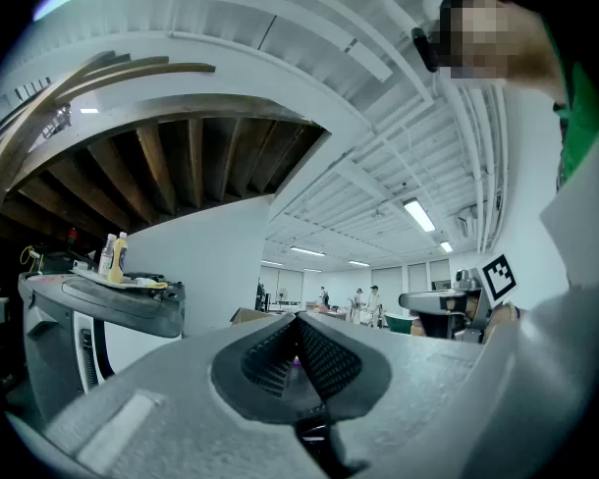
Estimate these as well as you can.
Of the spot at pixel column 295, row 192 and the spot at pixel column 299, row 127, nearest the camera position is the spot at pixel column 299, row 127.
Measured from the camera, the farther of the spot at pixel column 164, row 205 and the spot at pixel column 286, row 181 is the spot at pixel column 286, row 181.
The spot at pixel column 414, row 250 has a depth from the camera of 422 centimetres.
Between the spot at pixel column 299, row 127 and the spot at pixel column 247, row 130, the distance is 42 centimetres.
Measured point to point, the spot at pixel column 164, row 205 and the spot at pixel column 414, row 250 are 605 centimetres apart.
